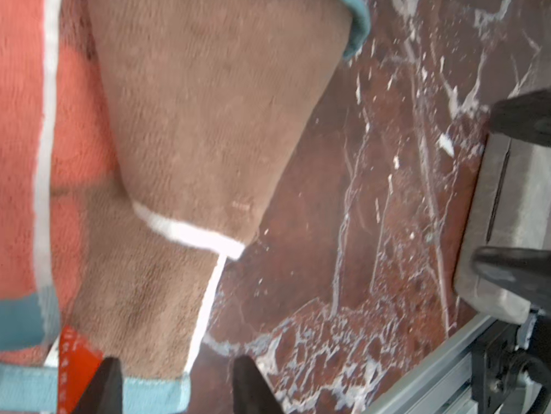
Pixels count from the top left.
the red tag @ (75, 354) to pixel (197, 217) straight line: 5.8 centimetres
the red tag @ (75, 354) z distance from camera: 11.1 centimetres
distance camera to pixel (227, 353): 18.4 centimetres
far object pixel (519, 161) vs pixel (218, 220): Pixel (519, 161)
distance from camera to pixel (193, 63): 12.4 centimetres
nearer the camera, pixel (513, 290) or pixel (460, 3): Pixel (513, 290)
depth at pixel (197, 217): 12.9 centimetres
